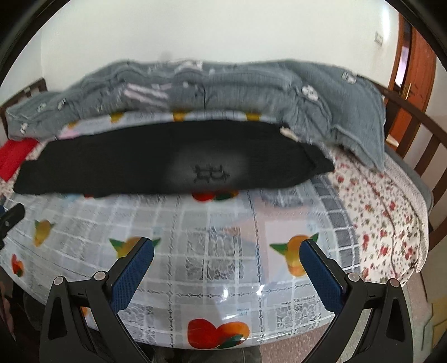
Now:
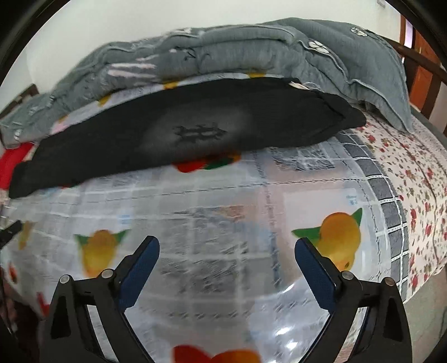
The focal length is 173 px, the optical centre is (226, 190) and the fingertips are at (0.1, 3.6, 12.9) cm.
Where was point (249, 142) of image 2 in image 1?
[245, 183]
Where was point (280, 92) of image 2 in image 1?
[271, 142]
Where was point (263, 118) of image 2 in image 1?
[256, 165]
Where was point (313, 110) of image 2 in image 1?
[294, 159]
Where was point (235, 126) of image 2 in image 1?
[235, 170]
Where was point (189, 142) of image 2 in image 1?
[204, 180]
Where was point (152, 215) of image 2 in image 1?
[177, 229]
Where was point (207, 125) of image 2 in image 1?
[216, 168]
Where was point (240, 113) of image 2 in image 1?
[240, 159]
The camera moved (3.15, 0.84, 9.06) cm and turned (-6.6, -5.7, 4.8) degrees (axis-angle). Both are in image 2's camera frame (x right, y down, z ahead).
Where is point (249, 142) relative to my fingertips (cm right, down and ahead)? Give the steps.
In image 1: (245, 183)
Lens distortion: too large to triangulate
Estimated depth ≈ 19.3 cm
Right of the camera ≈ 2.6 cm
Down from the camera ≈ -5.6 cm
From the fingertips = (right, down, depth) - fingertips = (2.6, -5.6, 19.3) - (0.1, 3.6, 12.9) = (2.5, -9.2, 6.4) cm
Between the fingers? no
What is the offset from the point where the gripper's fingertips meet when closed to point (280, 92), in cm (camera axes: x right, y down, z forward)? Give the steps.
In image 1: (271, 142)
Lens distortion: too large to triangulate
Estimated depth ≈ 24.5 cm
Right of the camera ≈ 9.1 cm
Down from the camera ≈ -16.4 cm
From the fingertips = (right, down, depth) - fingertips = (9.1, -16.4, 24.5) - (0.1, 3.6, 12.9) = (9.0, -20.0, 11.6) cm
Between the fingers? no
